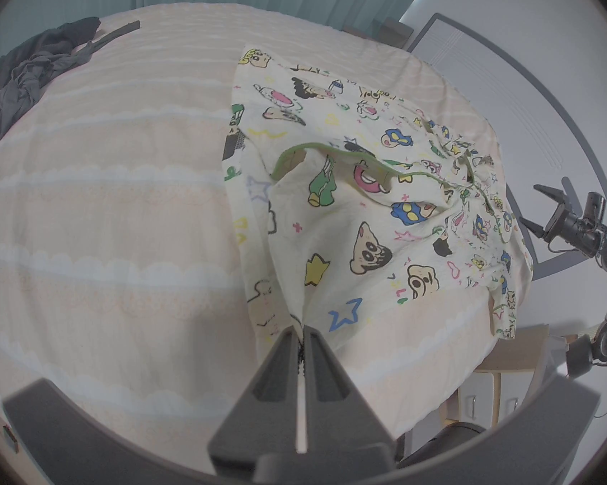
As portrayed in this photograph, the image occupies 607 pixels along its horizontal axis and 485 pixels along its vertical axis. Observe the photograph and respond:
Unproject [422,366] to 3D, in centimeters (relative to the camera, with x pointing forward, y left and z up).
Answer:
(13.2, -10.6, -11.1)

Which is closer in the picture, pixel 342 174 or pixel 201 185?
pixel 201 185

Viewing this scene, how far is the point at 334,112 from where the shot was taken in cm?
20.3

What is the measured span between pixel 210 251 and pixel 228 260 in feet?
0.04

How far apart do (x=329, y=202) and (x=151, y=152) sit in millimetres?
152

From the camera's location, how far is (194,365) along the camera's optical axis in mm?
84

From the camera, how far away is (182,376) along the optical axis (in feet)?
0.26

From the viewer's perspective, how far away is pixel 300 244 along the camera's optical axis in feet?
0.41

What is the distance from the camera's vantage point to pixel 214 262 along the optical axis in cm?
10.8

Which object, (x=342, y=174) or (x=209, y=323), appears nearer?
(x=209, y=323)

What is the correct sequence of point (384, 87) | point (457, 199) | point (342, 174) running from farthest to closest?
point (384, 87) → point (457, 199) → point (342, 174)

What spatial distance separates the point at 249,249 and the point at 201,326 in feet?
0.18

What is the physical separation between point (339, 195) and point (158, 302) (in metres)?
0.15

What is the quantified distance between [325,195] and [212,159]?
9.5 centimetres

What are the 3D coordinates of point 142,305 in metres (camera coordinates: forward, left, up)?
(0.085, 0.093, -0.038)

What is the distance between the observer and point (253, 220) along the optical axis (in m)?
0.12

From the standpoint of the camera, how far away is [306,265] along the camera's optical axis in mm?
122

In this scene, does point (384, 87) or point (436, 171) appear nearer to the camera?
point (436, 171)

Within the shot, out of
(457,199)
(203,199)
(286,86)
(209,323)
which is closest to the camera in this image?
(209,323)

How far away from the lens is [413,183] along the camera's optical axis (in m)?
0.17

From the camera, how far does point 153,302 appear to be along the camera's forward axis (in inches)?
3.46

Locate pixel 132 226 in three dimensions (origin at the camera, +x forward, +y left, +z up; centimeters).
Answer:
(9.6, 11.2, 0.9)

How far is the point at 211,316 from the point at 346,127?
0.772 ft
